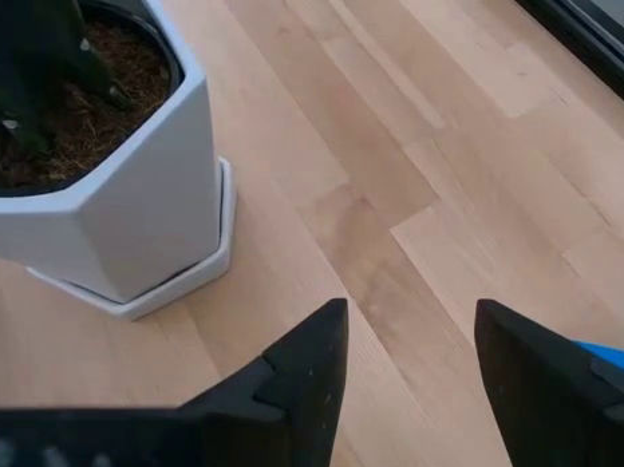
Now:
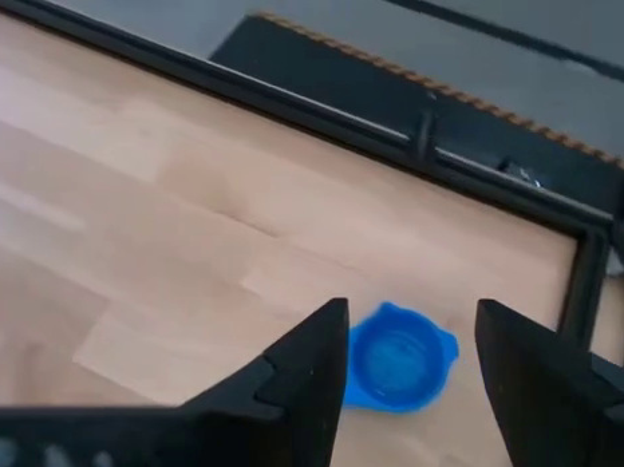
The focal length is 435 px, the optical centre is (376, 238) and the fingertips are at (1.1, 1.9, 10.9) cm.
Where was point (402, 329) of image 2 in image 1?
out of view
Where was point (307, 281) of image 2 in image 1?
out of view
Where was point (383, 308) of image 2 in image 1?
out of view
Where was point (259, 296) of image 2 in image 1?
[576, 274]
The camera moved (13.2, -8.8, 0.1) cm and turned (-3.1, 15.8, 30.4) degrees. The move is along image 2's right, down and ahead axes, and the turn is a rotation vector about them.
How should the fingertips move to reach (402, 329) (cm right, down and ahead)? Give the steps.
Same point in image 1: out of view, so can't triangulate
Depth by eye ≈ 29.9 cm
Right of the camera = (x − centre x) × depth ÷ focal length = (402 − 376) × 29.9 ÷ 435 = 1.8 cm
Down from the camera = (y − centre y) × depth ÷ focal length = (329 − 238) × 29.9 ÷ 435 = 6.3 cm
From the fingertips = (right, down, depth) − fingertips = (1.8, 6.3, 29.9) − (1.1, 1.9, 10.9) = (0.7, 4.4, 19.0) cm
Between the fingers? no
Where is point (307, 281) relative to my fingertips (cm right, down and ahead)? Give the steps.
Same point in image 1: out of view, so can't triangulate
Depth by eye ≈ 33.6 cm
Right of the camera = (x − centre x) × depth ÷ focal length = (307 − 376) × 33.6 ÷ 435 = -5.3 cm
Down from the camera = (y − centre y) × depth ÷ focal length = (281 − 238) × 33.6 ÷ 435 = 3.3 cm
From the fingertips = (right, down, depth) − fingertips = (-5.3, 3.3, 33.6) − (1.1, 1.9, 10.9) = (-6.4, 1.4, 22.7) cm
Between the fingers? no
